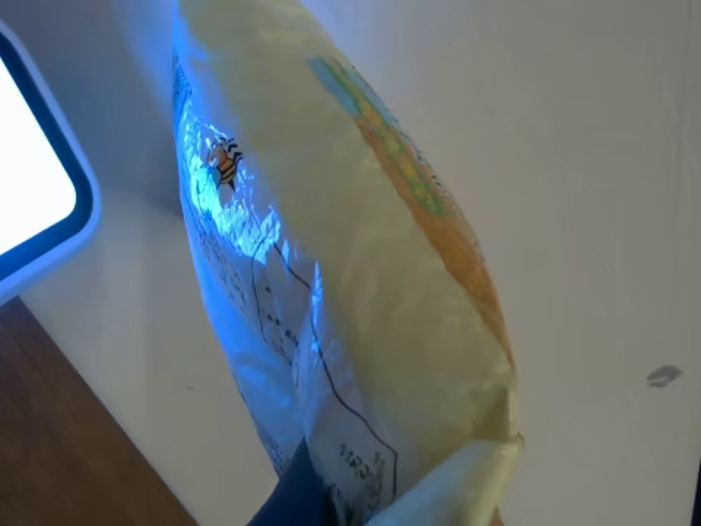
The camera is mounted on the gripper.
Quick one: depth of point <609, 482>? No need to be exact. Roughly 36 centimeters
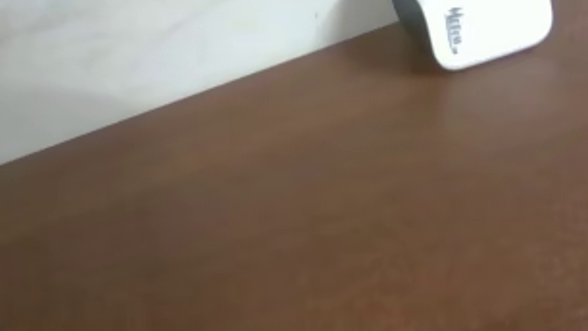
Quick one: depth of point <554, 16>? No need to be exact. Roughly 56 centimeters
